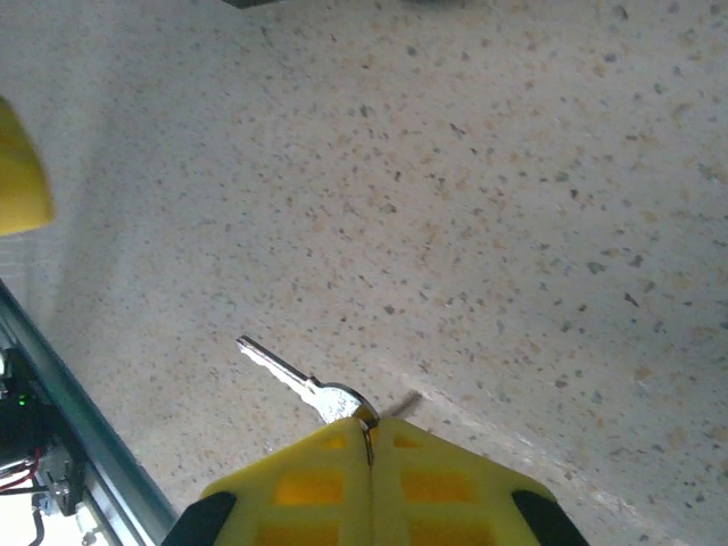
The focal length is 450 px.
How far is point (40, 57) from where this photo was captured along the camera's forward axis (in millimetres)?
377

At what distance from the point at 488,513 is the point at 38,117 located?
48.5 cm

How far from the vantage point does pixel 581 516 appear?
0.417ft

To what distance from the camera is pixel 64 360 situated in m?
0.389

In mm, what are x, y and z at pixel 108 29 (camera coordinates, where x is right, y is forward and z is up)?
(-171, 293, 166)

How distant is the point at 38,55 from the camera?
378 millimetres

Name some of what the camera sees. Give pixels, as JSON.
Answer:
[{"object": "thin silvery metal key", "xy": [307, 387]}]

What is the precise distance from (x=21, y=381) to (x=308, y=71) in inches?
17.96

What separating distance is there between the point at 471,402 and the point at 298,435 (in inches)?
3.55

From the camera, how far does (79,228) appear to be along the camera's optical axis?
34.8 centimetres

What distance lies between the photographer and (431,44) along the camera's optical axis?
147 millimetres

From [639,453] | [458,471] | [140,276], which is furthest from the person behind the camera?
[140,276]

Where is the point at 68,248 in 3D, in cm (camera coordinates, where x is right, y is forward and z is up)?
(-24.6, 36.5, 2.4)

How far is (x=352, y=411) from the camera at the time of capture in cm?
9.4

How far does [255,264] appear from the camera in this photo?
0.212 meters

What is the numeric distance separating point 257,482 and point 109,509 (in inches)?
14.53

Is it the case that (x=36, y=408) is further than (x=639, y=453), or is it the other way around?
(x=36, y=408)

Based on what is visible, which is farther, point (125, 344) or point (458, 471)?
point (125, 344)
